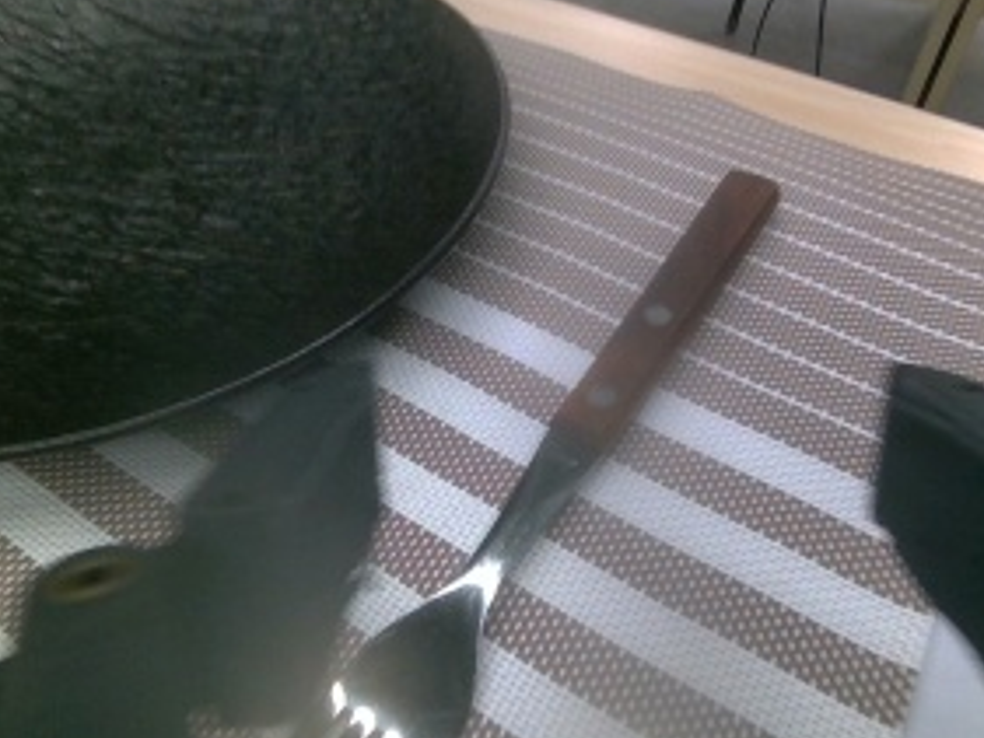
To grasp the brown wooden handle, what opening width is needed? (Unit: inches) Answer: 0.6 in
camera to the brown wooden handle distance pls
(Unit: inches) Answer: 7.0 in
